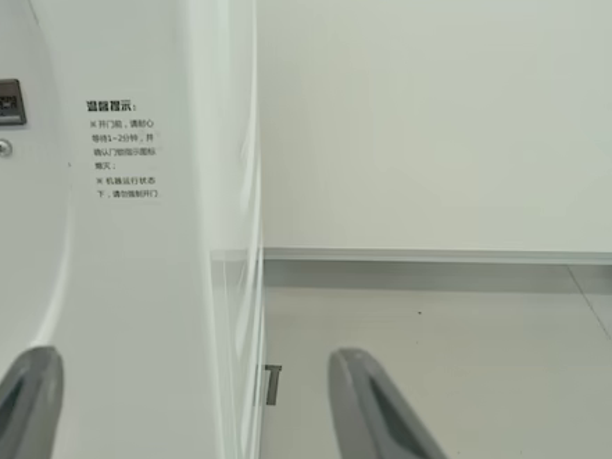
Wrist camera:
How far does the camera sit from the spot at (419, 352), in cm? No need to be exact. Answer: That's 89 cm.
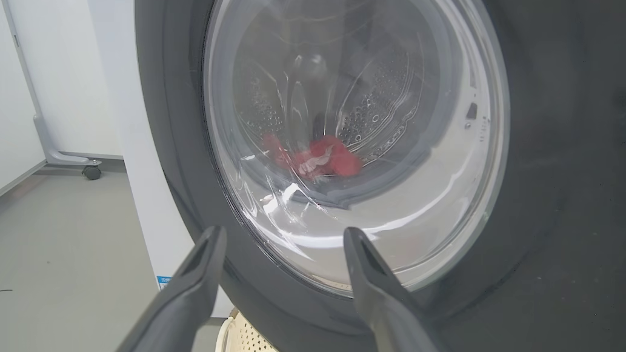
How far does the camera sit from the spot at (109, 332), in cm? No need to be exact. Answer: That's 51 cm.
